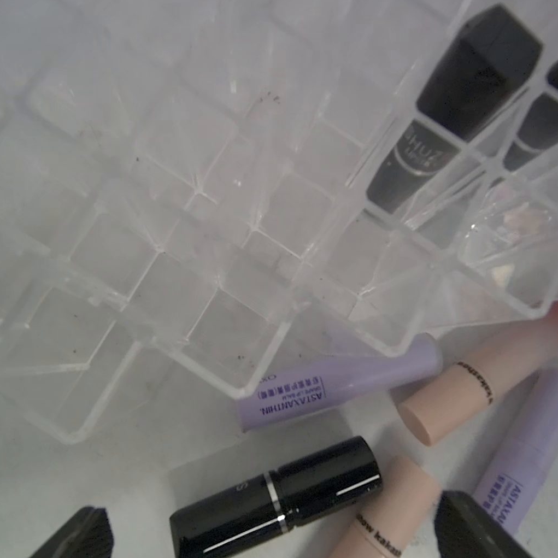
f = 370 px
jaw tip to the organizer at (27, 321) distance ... 0.108 metres
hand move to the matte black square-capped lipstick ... 0.053 metres to the right, 0.087 metres up, 0.053 metres forward
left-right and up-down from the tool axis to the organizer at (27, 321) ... 0.086 metres to the left, 0.021 metres up
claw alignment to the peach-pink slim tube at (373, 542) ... 0.042 metres to the right, 0.038 metres down
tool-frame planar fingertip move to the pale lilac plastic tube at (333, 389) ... 0.030 metres to the right, 0.001 metres up
